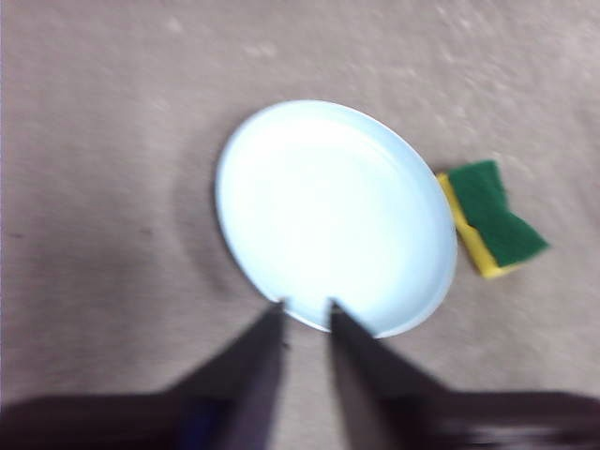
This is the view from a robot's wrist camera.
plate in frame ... Yes
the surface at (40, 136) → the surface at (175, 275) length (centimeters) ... 13.3
